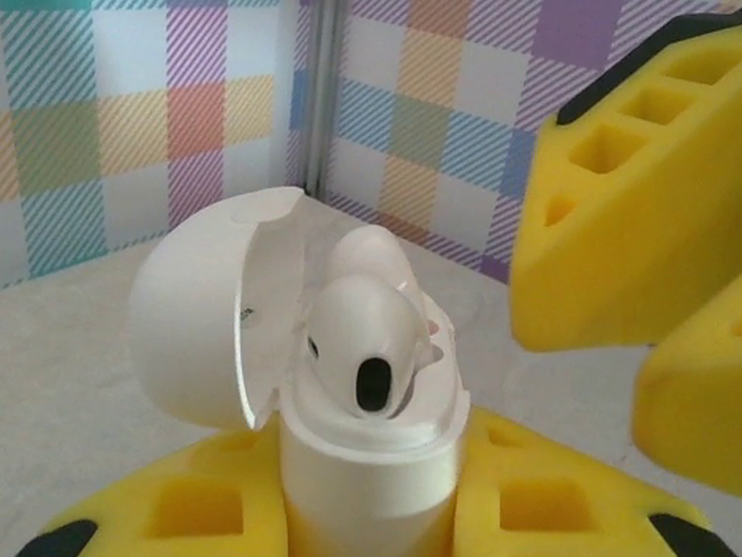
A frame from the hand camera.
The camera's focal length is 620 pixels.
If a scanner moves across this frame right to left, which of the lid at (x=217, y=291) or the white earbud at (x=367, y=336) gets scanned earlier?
the white earbud
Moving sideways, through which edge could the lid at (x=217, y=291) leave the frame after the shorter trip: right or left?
left
